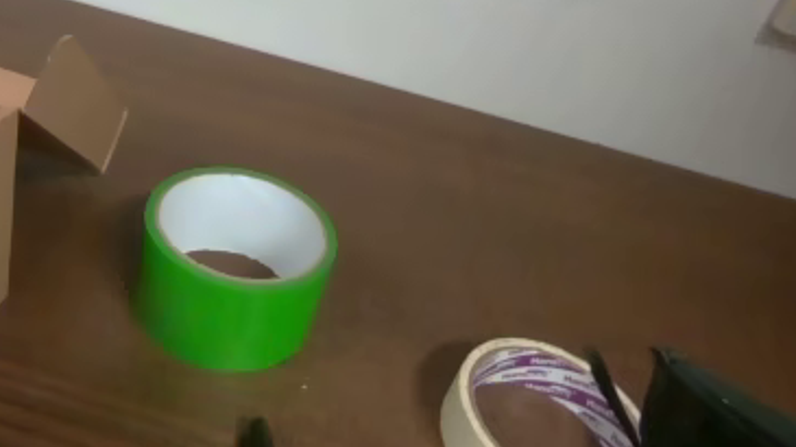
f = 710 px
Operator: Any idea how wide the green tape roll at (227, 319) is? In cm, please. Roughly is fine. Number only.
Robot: 8
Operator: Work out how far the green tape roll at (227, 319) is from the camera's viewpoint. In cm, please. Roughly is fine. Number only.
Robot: 29
